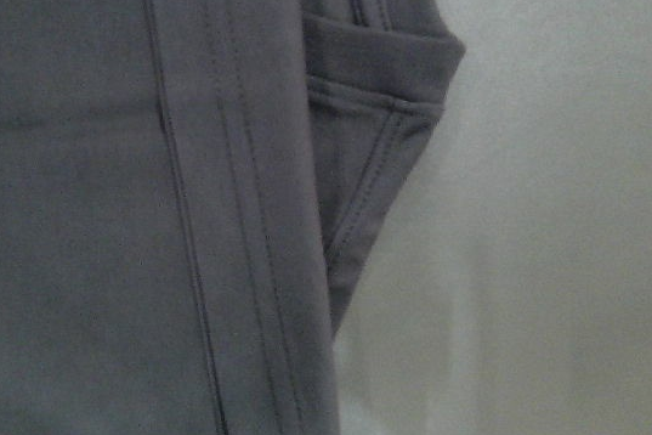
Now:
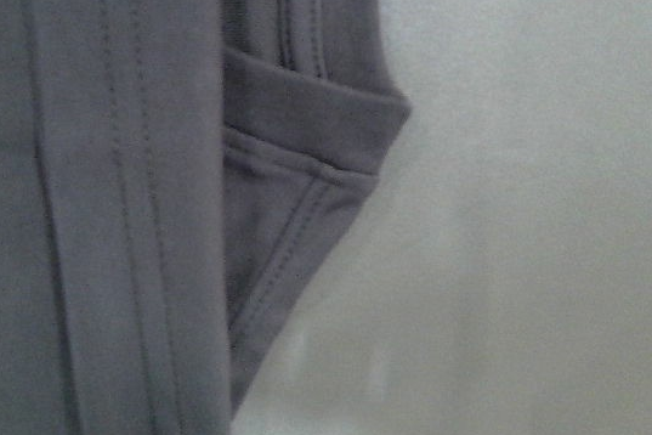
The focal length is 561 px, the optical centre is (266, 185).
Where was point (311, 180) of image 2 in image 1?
[388, 113]
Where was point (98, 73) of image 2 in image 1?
[211, 45]
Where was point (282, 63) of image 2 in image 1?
[356, 23]
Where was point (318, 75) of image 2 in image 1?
[385, 29]
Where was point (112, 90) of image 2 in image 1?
[223, 57]
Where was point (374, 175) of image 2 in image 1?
[440, 103]
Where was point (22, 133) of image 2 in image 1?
[156, 101]
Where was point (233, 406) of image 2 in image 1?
[344, 314]
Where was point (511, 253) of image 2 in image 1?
[571, 163]
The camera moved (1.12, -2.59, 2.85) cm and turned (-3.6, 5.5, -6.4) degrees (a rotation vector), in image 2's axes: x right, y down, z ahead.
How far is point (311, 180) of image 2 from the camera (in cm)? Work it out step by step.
Same point in image 1: (388, 113)
Lens distortion: small
Corrected for the turn = (388, 113) rotated by (3.6, -5.5, 6.4) degrees = (343, 89)
Disparity in y = 89 - 180 = -91 px
Pixels from centre = 89 - 185 = -96 px
Depth = (focal length * move down - pixels from centre * move ahead) / disparity = (561 * (-2.59) - (-96) * 2.85) / (-91) = (-1452.99 - (-273.6)) / (-91) = -1179.39 / (-91) = 13.0 cm
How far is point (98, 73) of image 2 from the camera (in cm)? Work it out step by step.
Same point in image 1: (211, 45)
Lens distortion: small
Corrected for the turn = (211, 45) rotated by (3.6, -5.5, 6.4) degrees = (173, -4)
Disparity in y = -4 - 73 = -77 px
Pixels from centre = -4 - 185 = -189 px
Depth = (focal length * move down - pixels from centre * move ahead) / disparity = (561 * (-2.59) - (-189) * 2.85) / (-77) = (-1452.99 - (-538.65)) / (-77) = -914.34 / (-77) = 11.9 cm
